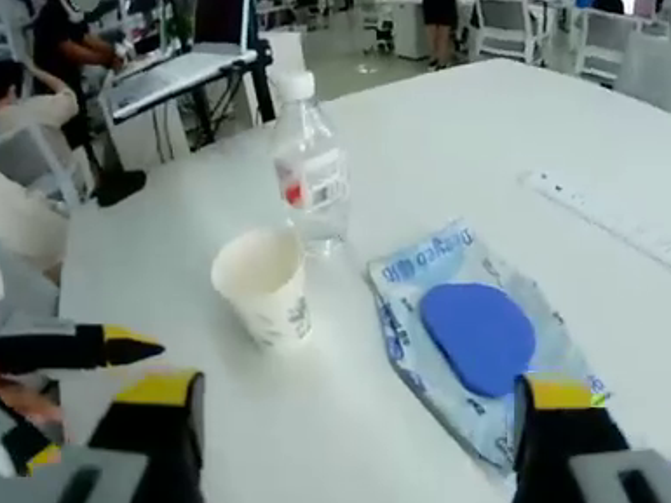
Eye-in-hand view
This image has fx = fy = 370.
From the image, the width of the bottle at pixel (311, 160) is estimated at 6.2 centimetres.
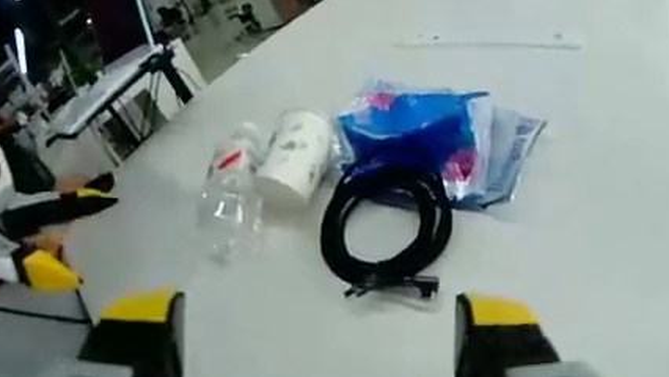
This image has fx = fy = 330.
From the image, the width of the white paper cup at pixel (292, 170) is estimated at 5.2 centimetres.
